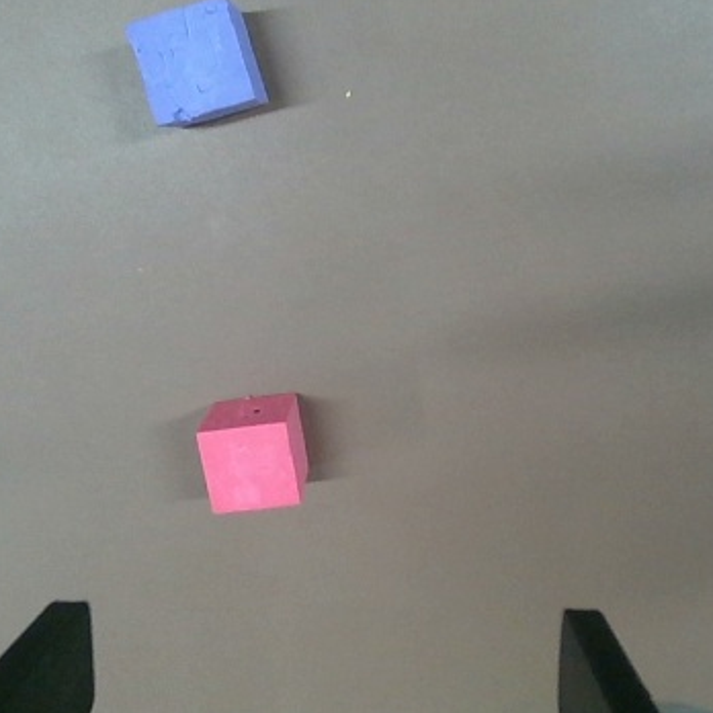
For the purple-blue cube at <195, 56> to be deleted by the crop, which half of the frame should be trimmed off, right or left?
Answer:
left
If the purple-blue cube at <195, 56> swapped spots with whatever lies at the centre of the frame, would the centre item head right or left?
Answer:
left
